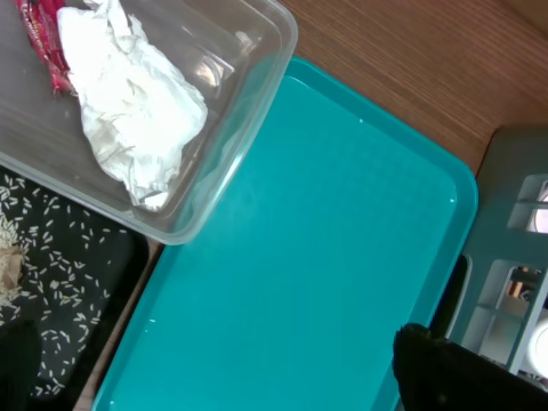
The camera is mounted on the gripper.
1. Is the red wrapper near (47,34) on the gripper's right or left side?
Left.
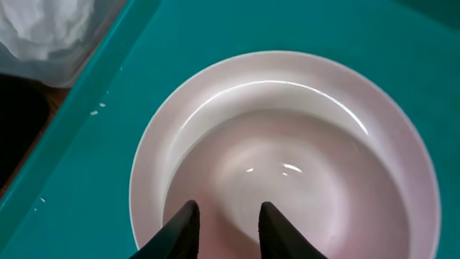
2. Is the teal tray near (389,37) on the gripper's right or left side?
Right.
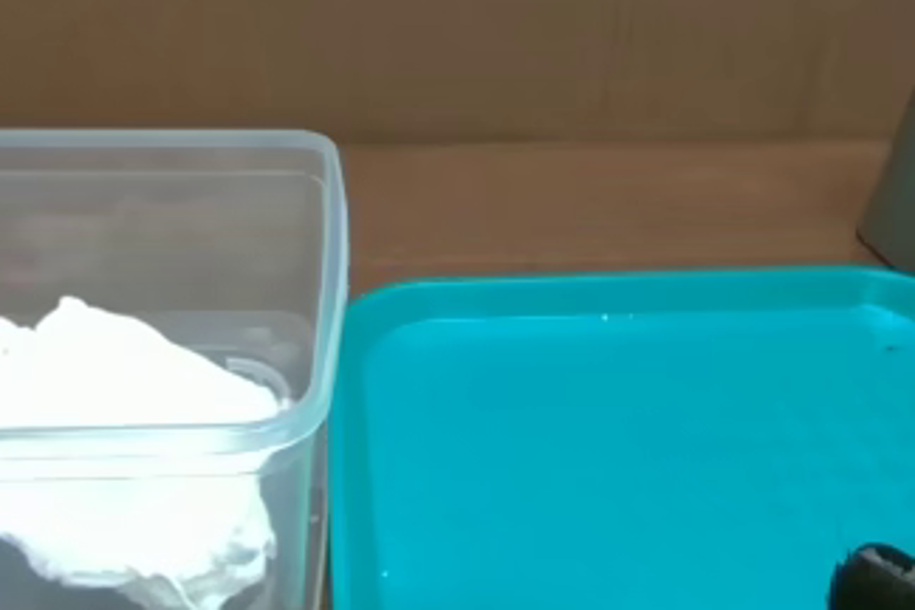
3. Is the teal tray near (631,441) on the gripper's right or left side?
Right.
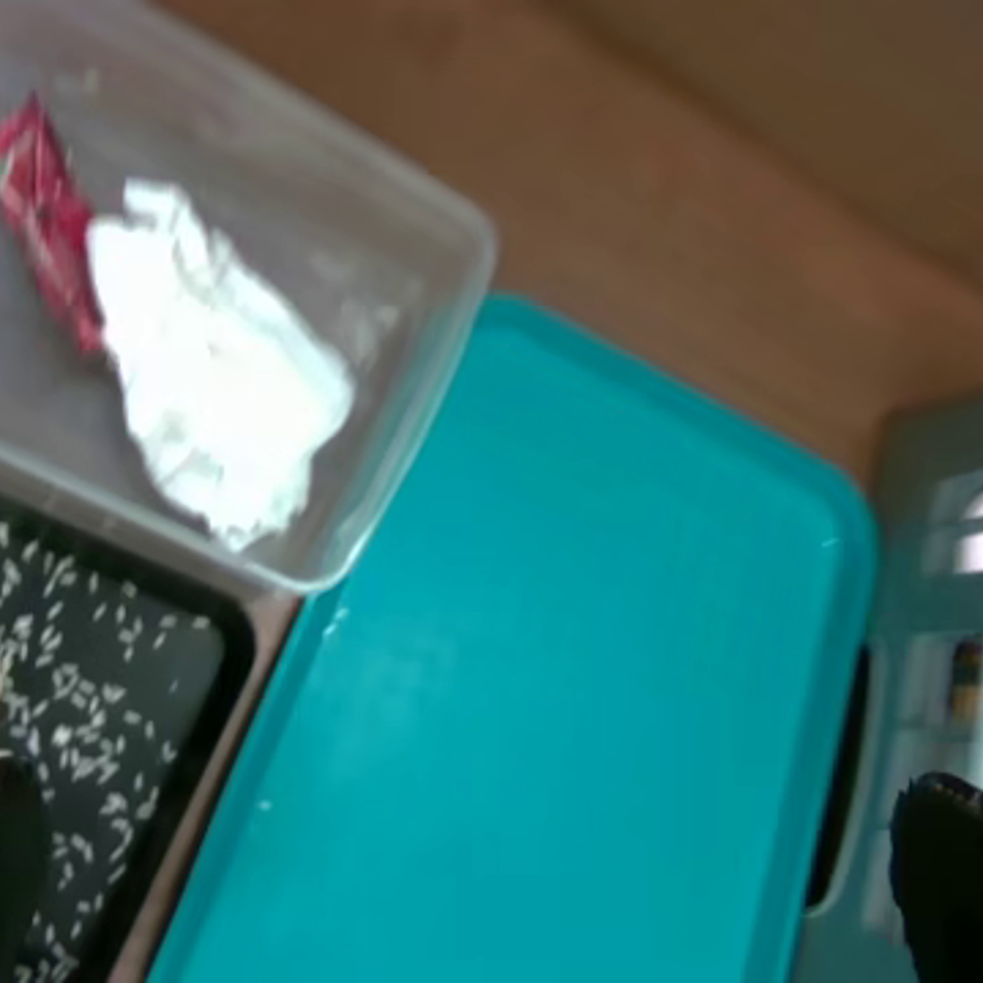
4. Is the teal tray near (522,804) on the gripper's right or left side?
Right.
